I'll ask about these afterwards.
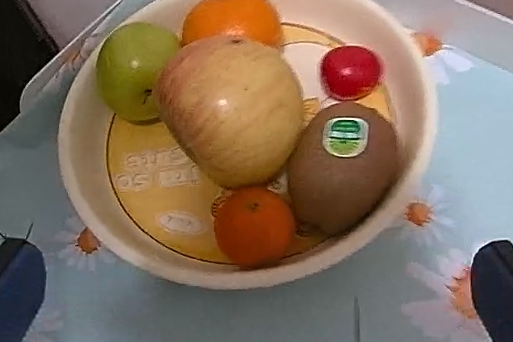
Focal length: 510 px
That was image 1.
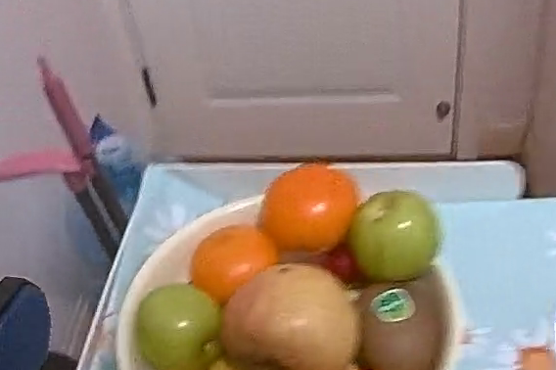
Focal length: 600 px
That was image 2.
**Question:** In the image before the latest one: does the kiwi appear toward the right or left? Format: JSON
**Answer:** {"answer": "right"}

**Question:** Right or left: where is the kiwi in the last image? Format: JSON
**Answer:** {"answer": "right"}

